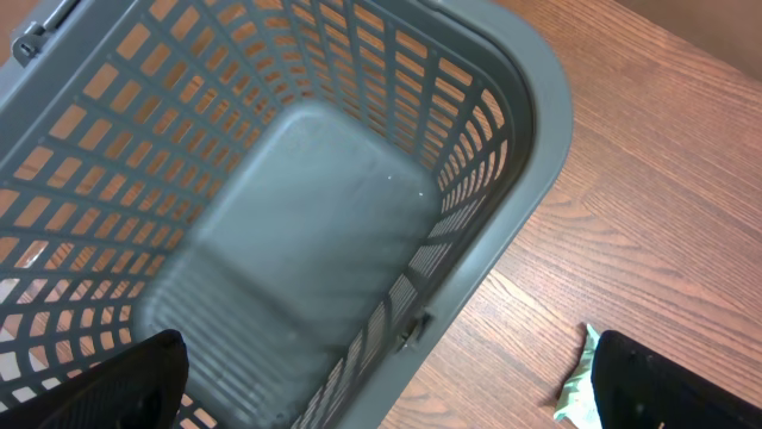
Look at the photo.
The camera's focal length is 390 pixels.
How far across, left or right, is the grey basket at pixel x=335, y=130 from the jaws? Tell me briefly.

I'd say 5.9 centimetres left.

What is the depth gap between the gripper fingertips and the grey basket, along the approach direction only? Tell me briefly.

Still 40.1 centimetres.

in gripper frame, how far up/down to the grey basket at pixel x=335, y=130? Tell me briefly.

You'd move 4.2 centimetres down.

